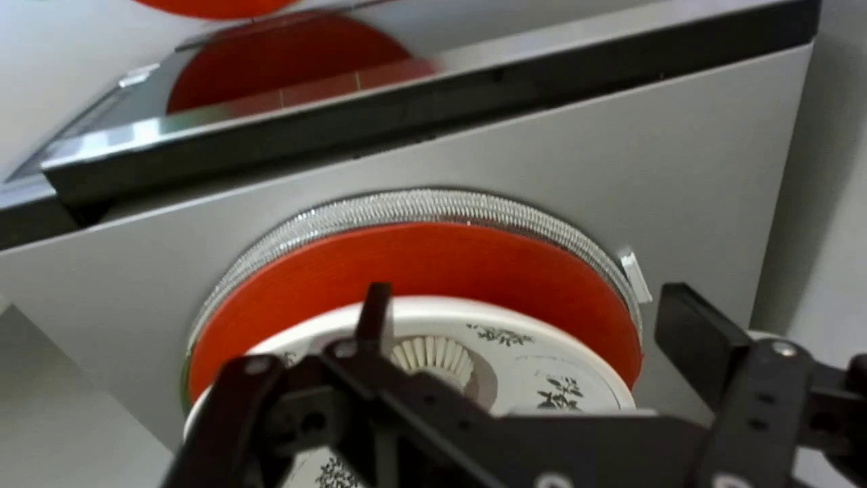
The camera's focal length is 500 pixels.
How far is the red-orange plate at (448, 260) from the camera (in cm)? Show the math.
True size ≈ 31.5 cm
Opposite edges: (203, 302), (628, 284)
Size in the image = √((628 − 203)² + (302 − 284)²) = 425 px
Distance = focal length × true size / size in the image = 500 × 31.5 / 425 = 37.1 cm
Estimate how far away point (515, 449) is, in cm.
7.6
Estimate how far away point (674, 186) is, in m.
0.339
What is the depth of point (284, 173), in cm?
31.3
